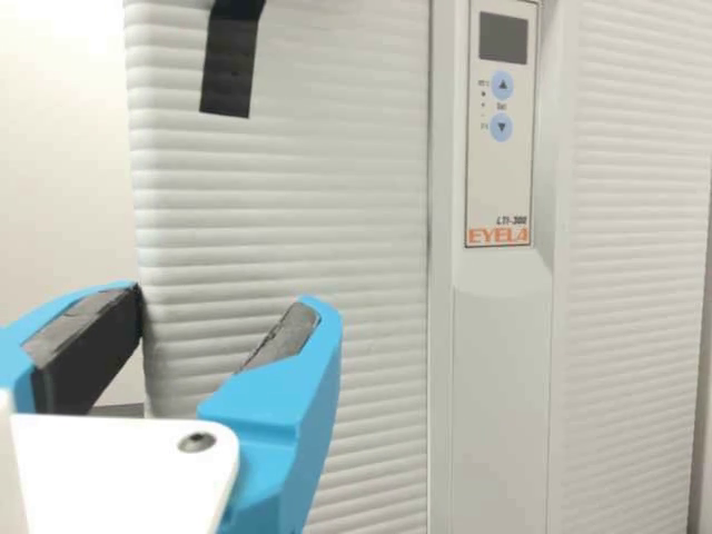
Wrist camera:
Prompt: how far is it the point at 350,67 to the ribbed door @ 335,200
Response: 6.8 centimetres

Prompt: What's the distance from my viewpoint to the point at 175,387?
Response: 24.1 centimetres

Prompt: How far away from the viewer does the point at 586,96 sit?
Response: 32.1 centimetres

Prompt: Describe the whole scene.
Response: A blue gripper with dark pads is in front of a pale appliance with horizontally ribbed panels. A vertical control strip with a dark display and arrow buttons runs between the panels, and a strip of black tape is stuck near the top of the left panel.

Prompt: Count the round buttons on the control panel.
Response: Two round buttons.

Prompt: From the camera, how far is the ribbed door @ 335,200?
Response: 25.8 centimetres

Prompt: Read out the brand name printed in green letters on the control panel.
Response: The brand name is printed in orange letters, not green, and it reads EYELA.

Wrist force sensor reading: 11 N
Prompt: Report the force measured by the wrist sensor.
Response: The wrist sensor measures a force of 11 N.

